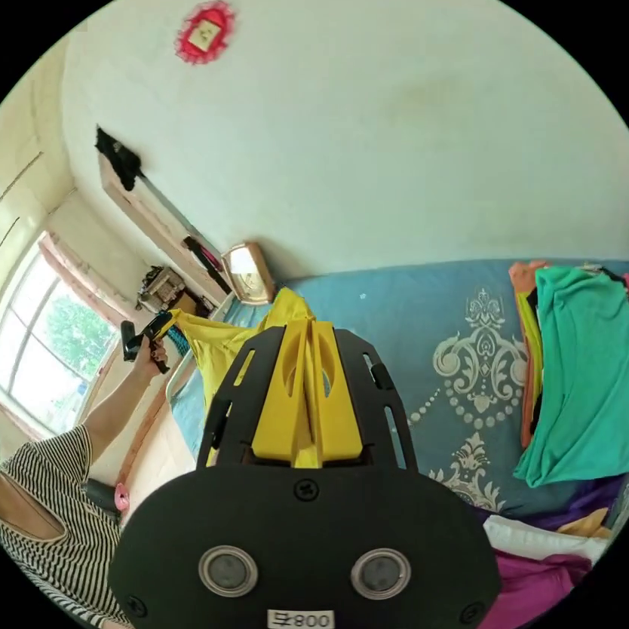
What's the depth to the surface at (436, 321)? Reply in plain English.
Close to 53.1 cm.
Distance of the bedspread near (410, 321) relative to the surface at (225, 286)? Reply in plain English.
Close to 138.3 cm.
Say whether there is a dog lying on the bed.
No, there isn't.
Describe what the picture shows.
A black and yellow gripper is seen over a bed with a blue patterned cover and colourful clothes on it, while a person in a striped top holds another gripper that is grasping yellow fabric near a window.
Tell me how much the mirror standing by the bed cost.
I can't tell the mirror's price from a photo.
